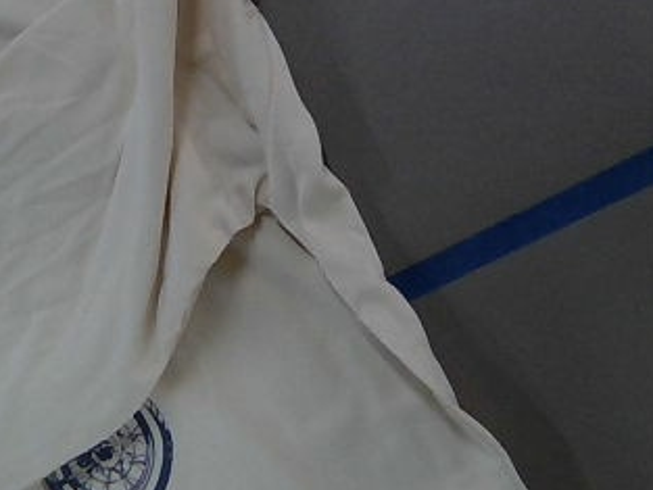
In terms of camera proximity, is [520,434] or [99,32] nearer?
[520,434]

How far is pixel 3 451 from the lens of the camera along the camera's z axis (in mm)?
333

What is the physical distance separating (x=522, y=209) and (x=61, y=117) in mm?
160

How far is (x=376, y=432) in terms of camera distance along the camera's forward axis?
304 millimetres

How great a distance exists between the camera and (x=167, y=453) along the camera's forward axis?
0.324 m

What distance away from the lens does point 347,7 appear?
318 mm

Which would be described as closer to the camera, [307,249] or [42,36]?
[307,249]

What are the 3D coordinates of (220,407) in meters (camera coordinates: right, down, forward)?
(-0.035, 0.053, 0.320)

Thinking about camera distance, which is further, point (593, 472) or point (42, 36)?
point (42, 36)

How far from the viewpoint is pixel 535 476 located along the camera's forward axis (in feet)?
1.002

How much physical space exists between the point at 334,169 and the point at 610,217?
0.085 metres

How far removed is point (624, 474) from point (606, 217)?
75 mm

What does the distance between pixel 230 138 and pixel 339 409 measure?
3.68 inches

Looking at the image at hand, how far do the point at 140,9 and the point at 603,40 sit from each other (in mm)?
145

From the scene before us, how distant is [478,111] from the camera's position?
0.309 m

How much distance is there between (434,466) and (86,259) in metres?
0.135

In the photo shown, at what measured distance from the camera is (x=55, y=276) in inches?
13.24

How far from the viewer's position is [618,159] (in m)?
0.300

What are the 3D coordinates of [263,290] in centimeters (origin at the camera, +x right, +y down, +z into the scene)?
(-2.0, 1.5, 31.4)

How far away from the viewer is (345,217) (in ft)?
1.017

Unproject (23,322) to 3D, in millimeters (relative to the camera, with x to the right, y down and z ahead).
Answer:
(-108, 28, 338)
